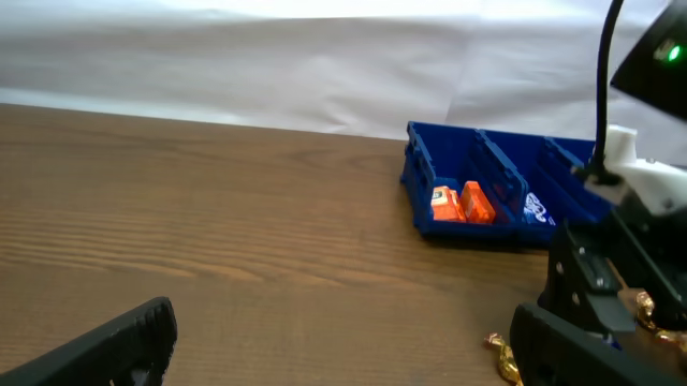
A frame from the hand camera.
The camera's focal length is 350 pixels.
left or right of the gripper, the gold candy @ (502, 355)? Right
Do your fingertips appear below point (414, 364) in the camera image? No
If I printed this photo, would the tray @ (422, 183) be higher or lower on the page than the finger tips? Higher
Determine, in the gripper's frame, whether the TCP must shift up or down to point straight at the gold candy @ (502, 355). Down
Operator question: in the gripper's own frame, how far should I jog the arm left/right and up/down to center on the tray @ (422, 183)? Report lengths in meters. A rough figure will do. Right: 0.08 m / down: 0.09 m
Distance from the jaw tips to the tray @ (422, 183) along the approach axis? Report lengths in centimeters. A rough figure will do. 29 cm
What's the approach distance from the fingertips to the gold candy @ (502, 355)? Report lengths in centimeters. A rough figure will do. 12 cm
